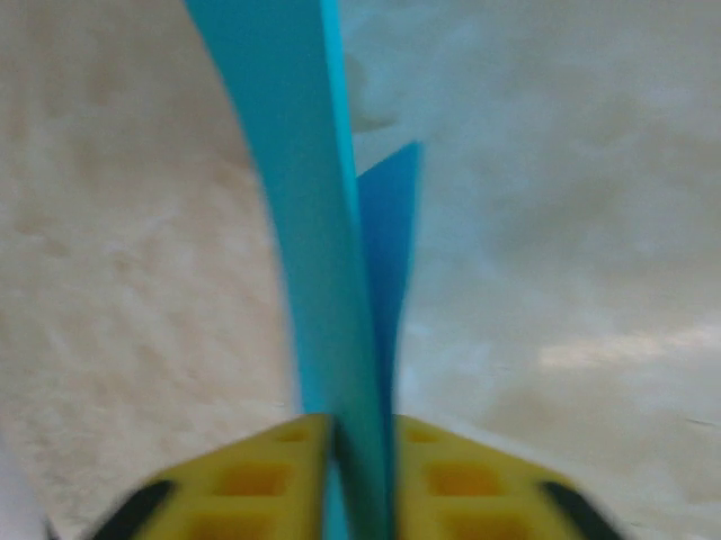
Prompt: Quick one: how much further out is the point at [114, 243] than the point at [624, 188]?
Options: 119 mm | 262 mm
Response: 119 mm

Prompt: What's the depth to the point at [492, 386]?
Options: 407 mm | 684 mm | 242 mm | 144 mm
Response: 144 mm

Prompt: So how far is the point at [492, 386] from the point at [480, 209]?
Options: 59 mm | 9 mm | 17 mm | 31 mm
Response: 59 mm

